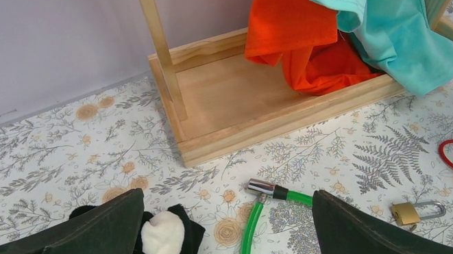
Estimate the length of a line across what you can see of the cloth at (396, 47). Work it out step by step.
Real size: about 12.1 cm
Edge pixels: (375, 67), (427, 21)
Size in the image = sqrt((427 - 375)^2 + (67 - 21)^2) = 69 px
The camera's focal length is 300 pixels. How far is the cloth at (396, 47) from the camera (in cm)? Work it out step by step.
Distance from the camera = focal length * real size / size in the image = 300 * 12.1 / 69 = 52.6 cm
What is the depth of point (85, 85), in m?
0.582
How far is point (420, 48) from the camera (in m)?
0.492
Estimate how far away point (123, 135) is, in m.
0.517
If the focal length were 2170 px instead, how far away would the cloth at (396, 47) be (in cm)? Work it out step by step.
Distance from the camera = focal length * real size / size in the image = 2170 * 12.1 / 69 = 380.5 cm
